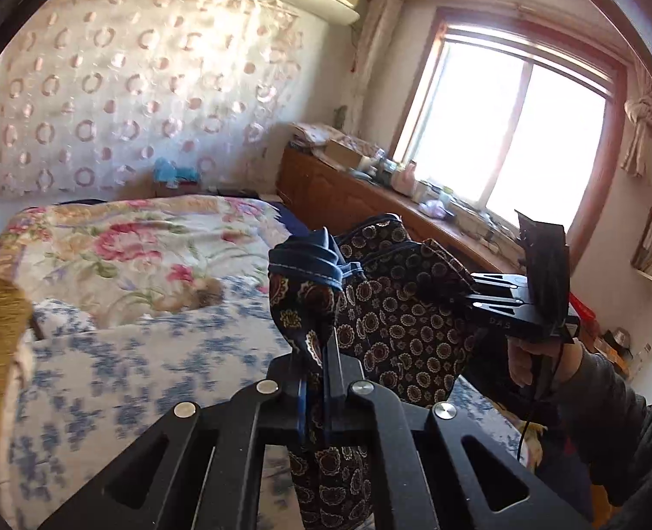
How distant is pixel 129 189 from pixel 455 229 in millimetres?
2162

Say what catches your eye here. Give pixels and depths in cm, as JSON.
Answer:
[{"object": "wooden sideboard", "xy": [344, 196], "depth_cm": 175.9}, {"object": "blue-flowered cover", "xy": [150, 369], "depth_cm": 22.3}, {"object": "pink floral quilt", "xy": [128, 240], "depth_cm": 79.9}]

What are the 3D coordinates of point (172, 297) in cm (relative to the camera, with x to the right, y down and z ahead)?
(-44.4, 9.2, 67.7)

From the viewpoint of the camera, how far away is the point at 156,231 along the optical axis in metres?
0.904

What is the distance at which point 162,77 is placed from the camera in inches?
46.12

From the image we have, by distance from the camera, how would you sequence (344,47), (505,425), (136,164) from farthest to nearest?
(344,47)
(136,164)
(505,425)

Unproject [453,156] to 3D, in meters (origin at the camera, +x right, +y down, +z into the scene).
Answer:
(0.897, -0.760, 1.605)

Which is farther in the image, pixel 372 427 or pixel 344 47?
pixel 344 47

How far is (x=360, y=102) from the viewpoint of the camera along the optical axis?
1.872 metres

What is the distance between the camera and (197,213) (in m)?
1.127

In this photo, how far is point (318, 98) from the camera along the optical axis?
2.000m

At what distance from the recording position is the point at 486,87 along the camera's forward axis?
1301mm

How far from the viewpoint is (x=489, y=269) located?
1155 mm

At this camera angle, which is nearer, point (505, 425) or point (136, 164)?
point (505, 425)

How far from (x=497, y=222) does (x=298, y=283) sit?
1.789 metres

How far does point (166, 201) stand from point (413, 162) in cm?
151.6

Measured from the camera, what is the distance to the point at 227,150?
1801 mm

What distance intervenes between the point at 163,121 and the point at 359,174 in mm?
1427
